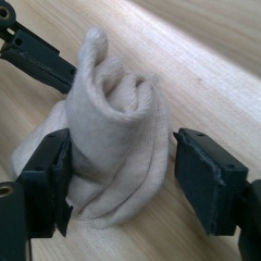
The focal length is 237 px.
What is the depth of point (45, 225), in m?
0.065
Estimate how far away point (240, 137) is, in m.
0.104
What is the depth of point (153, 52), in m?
0.126
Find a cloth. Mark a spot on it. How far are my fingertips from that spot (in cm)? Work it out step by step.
Where the fingertips would meet: pixel (122, 148), depth: about 11.2 cm
Cloth: pixel (117, 141), depth: about 7.5 cm
Forward = object depth - fingertip depth = 7.5 - 11.2 = -3.7 cm
Right of the fingertips: about -0.5 cm
Down from the fingertips: about -0.5 cm
Straight-line distance = sqrt(forward^2 + right^2 + down^2) = sqrt((-3.7)^2 + (-0.5)^2 + (-0.5)^2) = 3.8 cm
